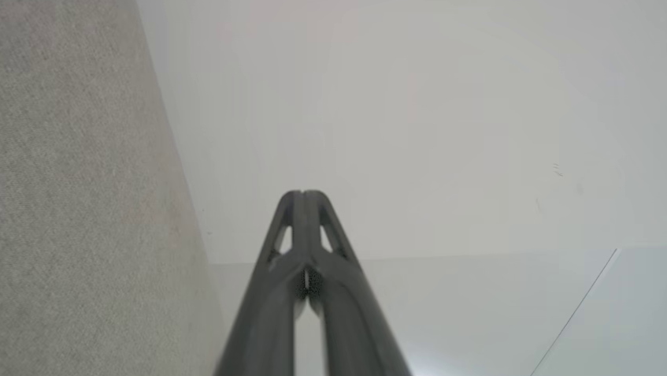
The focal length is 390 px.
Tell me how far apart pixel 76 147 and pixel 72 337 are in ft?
0.36

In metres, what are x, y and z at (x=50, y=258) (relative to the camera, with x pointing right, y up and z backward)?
(-0.152, -0.038, -0.198)

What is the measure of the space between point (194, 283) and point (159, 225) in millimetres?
149

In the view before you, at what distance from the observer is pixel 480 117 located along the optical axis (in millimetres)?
546

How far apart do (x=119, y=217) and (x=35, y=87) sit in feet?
0.38

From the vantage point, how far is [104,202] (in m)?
0.25

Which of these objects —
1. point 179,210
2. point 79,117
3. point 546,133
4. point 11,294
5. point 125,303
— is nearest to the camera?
point 11,294

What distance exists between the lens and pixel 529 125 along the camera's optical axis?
55.4 centimetres

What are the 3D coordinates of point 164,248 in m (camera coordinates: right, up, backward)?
(-0.164, -0.058, -0.369)

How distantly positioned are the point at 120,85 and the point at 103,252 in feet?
0.41

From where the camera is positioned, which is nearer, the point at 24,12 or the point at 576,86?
the point at 24,12

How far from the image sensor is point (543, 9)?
444mm

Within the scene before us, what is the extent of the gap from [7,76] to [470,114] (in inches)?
20.28

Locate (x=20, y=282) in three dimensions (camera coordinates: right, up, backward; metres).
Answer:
(-0.151, -0.046, -0.177)

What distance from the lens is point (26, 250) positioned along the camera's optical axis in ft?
0.59

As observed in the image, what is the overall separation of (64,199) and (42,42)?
3.45 inches

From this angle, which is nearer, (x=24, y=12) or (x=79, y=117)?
(x=24, y=12)

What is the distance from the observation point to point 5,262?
0.17 metres

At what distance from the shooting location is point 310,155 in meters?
0.58

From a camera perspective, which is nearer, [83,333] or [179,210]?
[83,333]

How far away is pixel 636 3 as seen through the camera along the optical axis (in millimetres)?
442

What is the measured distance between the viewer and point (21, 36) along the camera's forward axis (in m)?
0.17

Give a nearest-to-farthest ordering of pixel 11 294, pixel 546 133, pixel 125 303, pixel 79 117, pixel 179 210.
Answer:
pixel 11 294
pixel 79 117
pixel 125 303
pixel 179 210
pixel 546 133
